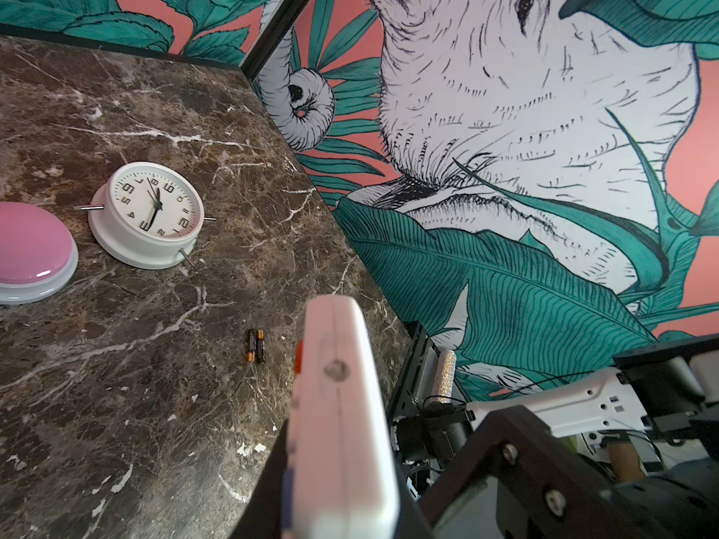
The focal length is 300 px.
From the lens, point <590, 99> is about 0.532 metres away.
The camera sees point <240, 486> at a depth of 0.326 metres.
The 3D distance between point <82, 514> and point <240, 486> comes to 0.141 metres.
In the comparison between point <82, 514> and point <480, 86>, the closer to the camera is point <82, 514>.
Point <454, 180> appears at a camera distance of 0.654 metres.
